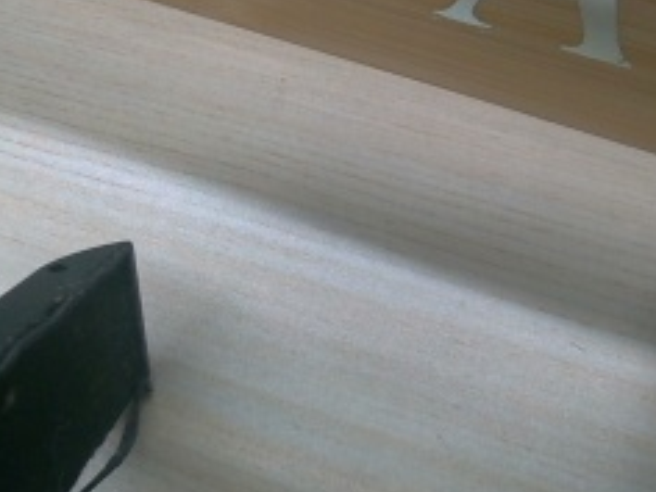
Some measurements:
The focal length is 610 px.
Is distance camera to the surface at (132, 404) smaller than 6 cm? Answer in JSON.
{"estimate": false}
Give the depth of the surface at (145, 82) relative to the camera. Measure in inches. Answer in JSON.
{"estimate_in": 4.9}
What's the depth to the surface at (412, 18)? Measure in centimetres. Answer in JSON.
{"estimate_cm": 10.6}
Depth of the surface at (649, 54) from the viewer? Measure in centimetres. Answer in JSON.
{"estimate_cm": 9.1}
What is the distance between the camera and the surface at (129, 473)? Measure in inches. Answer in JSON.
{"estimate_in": 3.7}
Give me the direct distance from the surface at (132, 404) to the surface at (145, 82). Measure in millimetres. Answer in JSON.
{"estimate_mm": 65}
